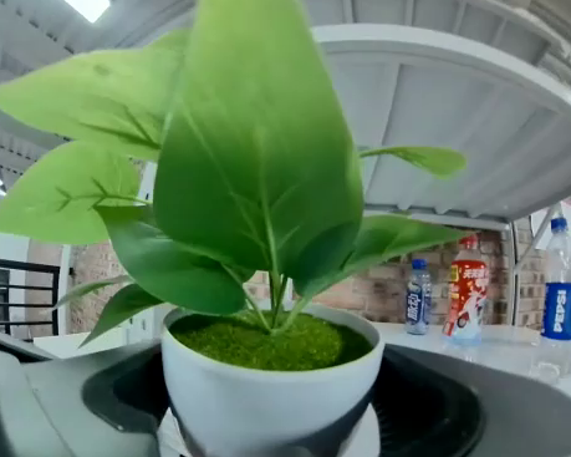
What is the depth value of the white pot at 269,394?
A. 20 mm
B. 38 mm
B

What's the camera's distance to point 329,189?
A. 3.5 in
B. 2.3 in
B

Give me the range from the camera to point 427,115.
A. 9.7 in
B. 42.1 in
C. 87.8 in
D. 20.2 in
A

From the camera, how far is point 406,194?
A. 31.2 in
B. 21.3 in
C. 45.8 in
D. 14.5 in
B

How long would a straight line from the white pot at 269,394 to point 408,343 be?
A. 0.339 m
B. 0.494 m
B

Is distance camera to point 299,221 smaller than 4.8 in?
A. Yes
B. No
A

